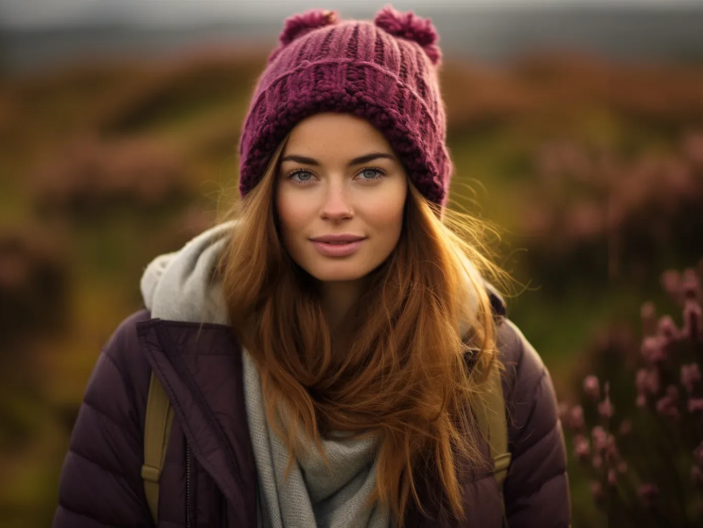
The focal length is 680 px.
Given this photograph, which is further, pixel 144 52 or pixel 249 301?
pixel 144 52

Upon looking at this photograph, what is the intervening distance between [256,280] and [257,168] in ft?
1.06

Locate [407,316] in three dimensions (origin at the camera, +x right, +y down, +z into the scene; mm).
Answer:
(166, 158, 2024)

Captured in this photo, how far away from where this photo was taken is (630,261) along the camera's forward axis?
3536 mm

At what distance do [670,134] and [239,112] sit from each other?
9.40 feet

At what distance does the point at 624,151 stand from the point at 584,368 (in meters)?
1.70

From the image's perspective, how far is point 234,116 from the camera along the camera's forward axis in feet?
15.7

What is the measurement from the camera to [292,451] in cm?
189

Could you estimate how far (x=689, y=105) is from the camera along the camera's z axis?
427 centimetres

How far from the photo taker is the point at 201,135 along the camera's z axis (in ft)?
15.4

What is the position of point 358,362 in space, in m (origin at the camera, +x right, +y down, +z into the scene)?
(0.02, 0.30, 2.03)

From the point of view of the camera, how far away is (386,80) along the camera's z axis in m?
1.86

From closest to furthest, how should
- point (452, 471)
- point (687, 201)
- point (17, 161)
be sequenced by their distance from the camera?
point (452, 471) < point (687, 201) < point (17, 161)

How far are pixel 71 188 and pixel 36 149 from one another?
49cm

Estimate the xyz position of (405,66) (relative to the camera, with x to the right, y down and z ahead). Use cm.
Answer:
(15, -57, 195)

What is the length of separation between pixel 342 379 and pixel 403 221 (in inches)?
20.2

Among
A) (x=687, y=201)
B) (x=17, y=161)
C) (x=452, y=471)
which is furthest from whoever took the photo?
(x=17, y=161)

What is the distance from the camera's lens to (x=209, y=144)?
4.61m

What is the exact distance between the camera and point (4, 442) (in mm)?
3539

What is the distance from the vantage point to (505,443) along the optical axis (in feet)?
6.78

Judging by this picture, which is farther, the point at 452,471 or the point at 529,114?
the point at 529,114

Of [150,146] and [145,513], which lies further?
[150,146]

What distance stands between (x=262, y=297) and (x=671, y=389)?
1.56 meters
